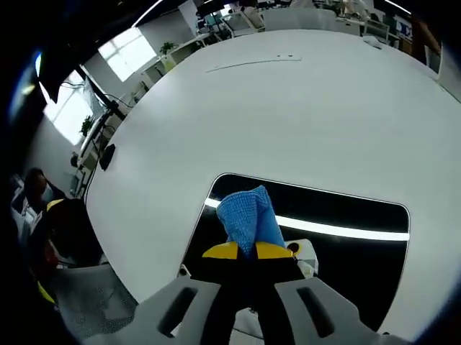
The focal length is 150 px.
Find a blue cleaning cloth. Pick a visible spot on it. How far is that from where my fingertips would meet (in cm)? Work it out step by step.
Where the fingertips would meet: pixel (251, 235), depth ≈ 12.8 cm
Blue cleaning cloth: pixel (245, 212), depth ≈ 10.0 cm
Ahead = object depth - fingertip depth = 10.0 - 12.8 = -2.8 cm
Right of the fingertips ≈ -0.7 cm
Down from the fingertips ≈ -3.0 cm
Distance = sqrt(ahead^2 + right^2 + down^2) = sqrt((-2.8)^2 + (-0.7)^2 + (-3.0)^2) = 4.2 cm
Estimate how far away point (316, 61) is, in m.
0.26
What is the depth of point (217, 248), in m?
0.09
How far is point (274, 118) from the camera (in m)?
0.20
